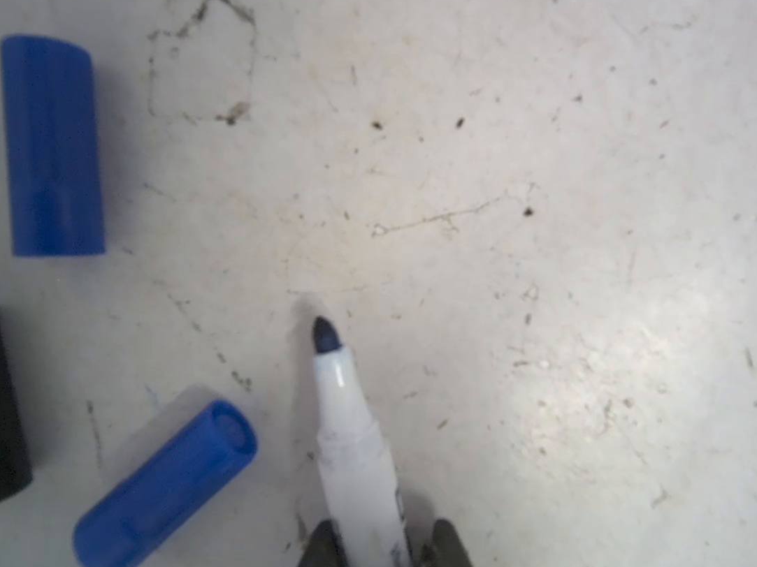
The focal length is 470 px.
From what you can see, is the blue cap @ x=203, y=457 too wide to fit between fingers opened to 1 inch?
Nope
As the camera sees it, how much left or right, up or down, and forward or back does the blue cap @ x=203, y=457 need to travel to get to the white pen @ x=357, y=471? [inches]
Right: 1.1 inches / down: 0.1 inches / back: 0.1 inches
